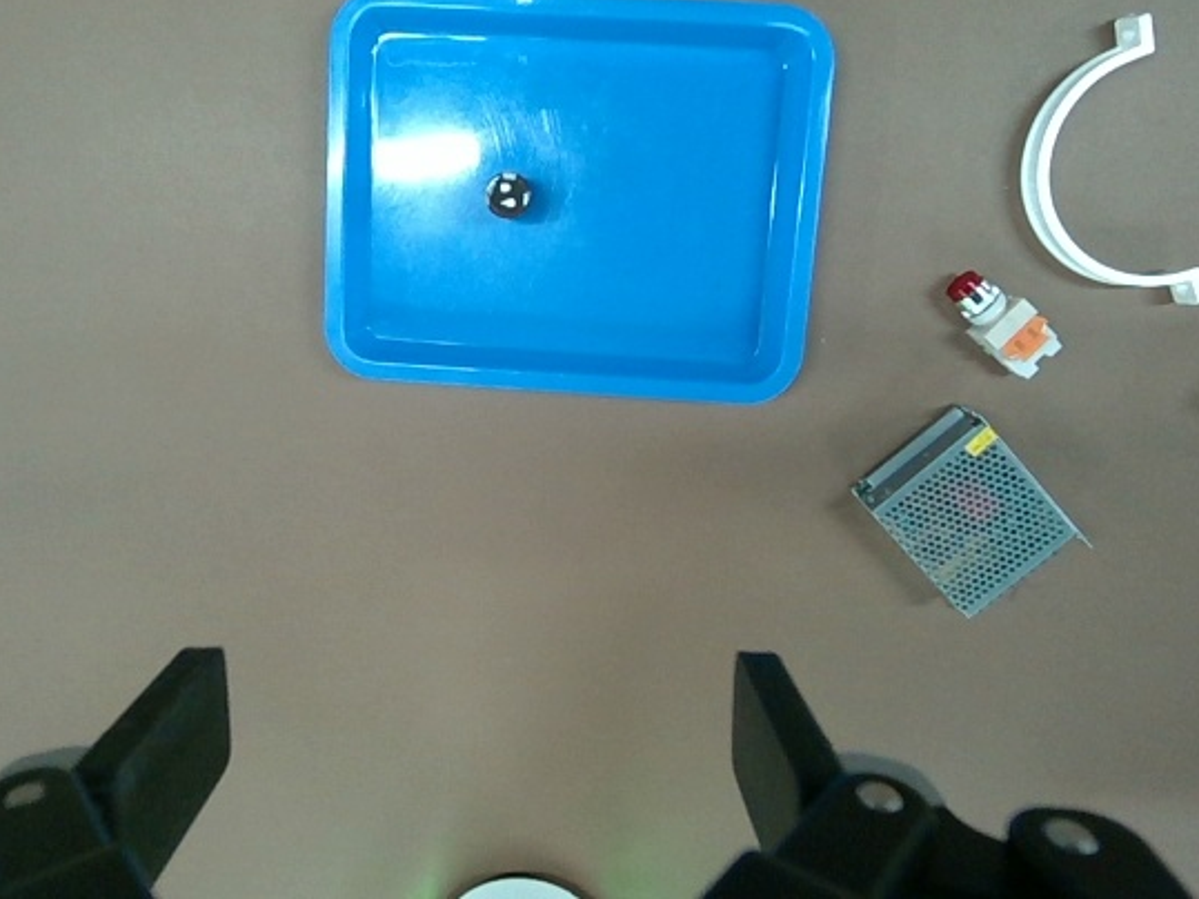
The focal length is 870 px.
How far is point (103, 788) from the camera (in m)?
0.11
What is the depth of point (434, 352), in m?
0.62
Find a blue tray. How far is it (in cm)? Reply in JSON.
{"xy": [664, 121], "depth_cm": 59.7}
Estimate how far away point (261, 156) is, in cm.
61.3
